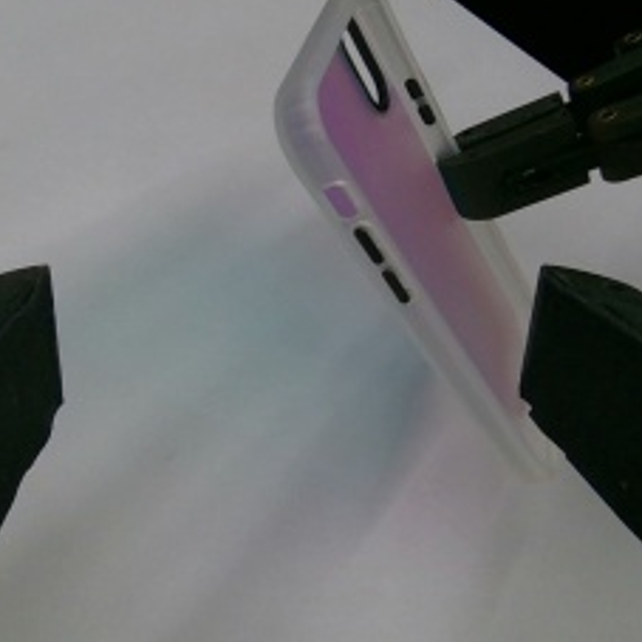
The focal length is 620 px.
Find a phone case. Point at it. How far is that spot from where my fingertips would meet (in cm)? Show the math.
Where the fingertips would meet: pixel (308, 313), depth ≈ 11.2 cm
Phone case: pixel (360, 125), depth ≈ 15.5 cm
Ahead = object depth - fingertip depth = 15.5 - 11.2 = 4.3 cm
Right of the fingertips ≈ 1.7 cm
Down from the fingertips ≈ -4.7 cm
Straight-line distance = √(ahead² + right² + down²) = √(4.3² + 1.7² + (-4.7)²) = 6.6 cm
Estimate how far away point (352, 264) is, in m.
0.304
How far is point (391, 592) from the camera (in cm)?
21.7
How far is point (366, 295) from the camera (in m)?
0.295
